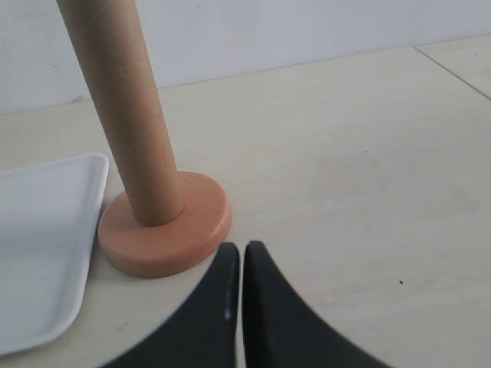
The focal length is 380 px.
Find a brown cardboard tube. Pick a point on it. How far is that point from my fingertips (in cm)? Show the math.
Where the fingertips would meet: at (242, 269), depth ≈ 12.0 cm
Brown cardboard tube: at (104, 28), depth ≈ 24.6 cm
Ahead = object depth - fingertip depth = 24.6 - 12.0 = 12.6 cm
Right of the fingertips ≈ -9.0 cm
Down from the fingertips ≈ -12.3 cm
Total distance = √(ahead² + right² + down²) = √(12.6² + (-9.0)² + (-12.3)²) = 19.8 cm
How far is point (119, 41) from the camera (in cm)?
25.4
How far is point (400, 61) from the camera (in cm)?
63.7
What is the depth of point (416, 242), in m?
0.322
